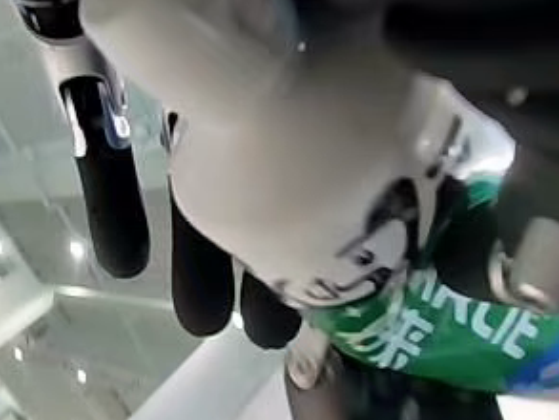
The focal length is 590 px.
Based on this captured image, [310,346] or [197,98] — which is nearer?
[197,98]

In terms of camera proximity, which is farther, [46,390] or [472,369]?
[46,390]

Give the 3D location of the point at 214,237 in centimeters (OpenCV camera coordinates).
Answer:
(-1.1, 0.5, 10.2)

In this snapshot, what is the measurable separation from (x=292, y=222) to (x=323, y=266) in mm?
18

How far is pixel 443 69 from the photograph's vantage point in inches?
2.59

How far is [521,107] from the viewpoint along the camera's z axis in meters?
0.07

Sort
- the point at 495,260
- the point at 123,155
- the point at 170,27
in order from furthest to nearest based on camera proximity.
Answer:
the point at 123,155 → the point at 495,260 → the point at 170,27

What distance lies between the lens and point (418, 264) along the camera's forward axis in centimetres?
12.2

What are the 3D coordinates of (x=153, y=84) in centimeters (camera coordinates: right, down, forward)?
(-1.6, -1.6, 7.8)

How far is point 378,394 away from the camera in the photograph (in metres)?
0.18

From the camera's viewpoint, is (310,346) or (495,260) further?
(310,346)

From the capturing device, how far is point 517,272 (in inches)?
4.00

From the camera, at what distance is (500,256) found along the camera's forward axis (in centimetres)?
10.4

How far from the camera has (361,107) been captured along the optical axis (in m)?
0.09

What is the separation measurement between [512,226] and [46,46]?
0.10m

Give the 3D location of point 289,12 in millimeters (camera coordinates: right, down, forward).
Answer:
(1, -25, 77)

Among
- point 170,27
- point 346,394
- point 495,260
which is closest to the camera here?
point 170,27

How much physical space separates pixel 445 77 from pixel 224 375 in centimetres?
78.2

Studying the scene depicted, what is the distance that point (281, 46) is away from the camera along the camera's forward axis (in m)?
0.08

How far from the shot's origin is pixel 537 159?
0.08m

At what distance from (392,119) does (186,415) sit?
734 millimetres

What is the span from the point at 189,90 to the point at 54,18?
5.8 cm
